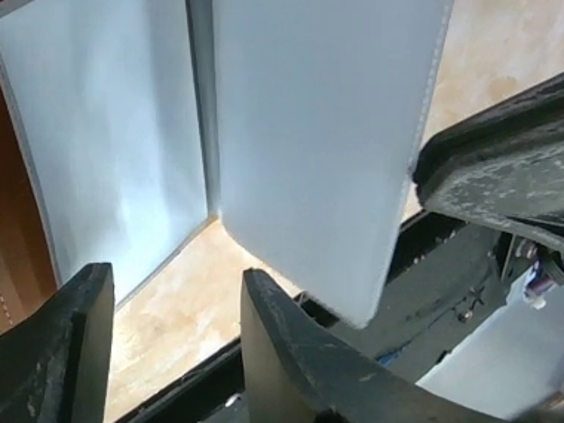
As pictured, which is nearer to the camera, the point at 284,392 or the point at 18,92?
the point at 284,392

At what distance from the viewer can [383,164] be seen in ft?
0.460

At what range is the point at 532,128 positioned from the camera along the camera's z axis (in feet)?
0.447

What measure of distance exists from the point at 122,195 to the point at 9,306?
0.040 m

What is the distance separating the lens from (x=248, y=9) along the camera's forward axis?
0.139 metres

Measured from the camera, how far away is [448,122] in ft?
0.955

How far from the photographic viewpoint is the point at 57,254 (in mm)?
137

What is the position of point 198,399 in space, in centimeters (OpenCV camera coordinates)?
(-3.5, 7.7, 26.3)

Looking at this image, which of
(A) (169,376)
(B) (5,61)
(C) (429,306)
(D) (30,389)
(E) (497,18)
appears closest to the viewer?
(D) (30,389)

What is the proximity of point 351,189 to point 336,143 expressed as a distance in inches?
0.47

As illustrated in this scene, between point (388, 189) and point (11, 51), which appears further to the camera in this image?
point (388, 189)

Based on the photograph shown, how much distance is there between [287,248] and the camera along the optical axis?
176 millimetres

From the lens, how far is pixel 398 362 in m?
0.381

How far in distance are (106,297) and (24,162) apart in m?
0.032

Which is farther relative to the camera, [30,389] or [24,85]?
[24,85]

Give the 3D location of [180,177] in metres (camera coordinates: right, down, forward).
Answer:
(-0.027, -0.009, 0.168)

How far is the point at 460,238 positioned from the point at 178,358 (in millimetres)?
190

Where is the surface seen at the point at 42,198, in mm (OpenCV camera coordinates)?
(-49, -3, 126)

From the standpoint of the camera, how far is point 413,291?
0.352m

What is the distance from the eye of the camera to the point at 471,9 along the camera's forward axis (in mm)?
258

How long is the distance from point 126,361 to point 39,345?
0.409ft

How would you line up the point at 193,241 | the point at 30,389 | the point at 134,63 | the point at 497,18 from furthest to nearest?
the point at 497,18, the point at 193,241, the point at 134,63, the point at 30,389

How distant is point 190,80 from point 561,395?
2.493 feet
